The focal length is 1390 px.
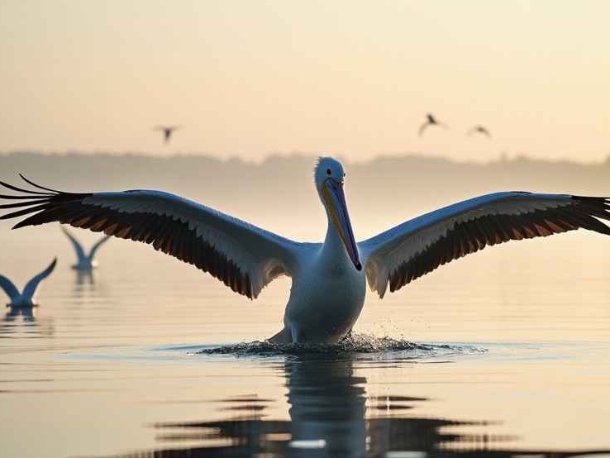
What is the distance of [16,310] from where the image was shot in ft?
76.3

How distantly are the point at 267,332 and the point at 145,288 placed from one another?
13.1 m

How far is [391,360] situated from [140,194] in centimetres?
329

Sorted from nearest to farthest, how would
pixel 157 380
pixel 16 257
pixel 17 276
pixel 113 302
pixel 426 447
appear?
pixel 426 447
pixel 157 380
pixel 113 302
pixel 17 276
pixel 16 257

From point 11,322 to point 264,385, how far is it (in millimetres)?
9644

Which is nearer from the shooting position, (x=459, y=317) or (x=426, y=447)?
(x=426, y=447)

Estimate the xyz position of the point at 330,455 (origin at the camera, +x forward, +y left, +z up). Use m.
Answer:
(7.99, -0.15, -1.30)

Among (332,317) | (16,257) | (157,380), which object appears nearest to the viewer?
(157,380)

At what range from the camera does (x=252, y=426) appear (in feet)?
29.8

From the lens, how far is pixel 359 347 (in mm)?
14944

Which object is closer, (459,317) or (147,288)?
(459,317)

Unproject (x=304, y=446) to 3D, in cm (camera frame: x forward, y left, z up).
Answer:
(827, 0, -130)

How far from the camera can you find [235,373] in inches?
497

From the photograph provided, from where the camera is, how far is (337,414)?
9.65 meters

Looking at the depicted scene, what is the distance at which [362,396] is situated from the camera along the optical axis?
35.0 ft

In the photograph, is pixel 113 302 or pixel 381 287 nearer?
pixel 381 287

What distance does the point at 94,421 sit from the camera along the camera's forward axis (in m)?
9.48

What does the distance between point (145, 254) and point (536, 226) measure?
55.2m

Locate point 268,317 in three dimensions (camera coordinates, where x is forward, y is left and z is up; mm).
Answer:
(22061, 584, -1398)

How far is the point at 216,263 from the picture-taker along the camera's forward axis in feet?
52.4

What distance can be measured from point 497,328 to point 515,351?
360 centimetres

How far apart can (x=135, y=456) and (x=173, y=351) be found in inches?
271

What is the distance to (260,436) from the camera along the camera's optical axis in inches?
341
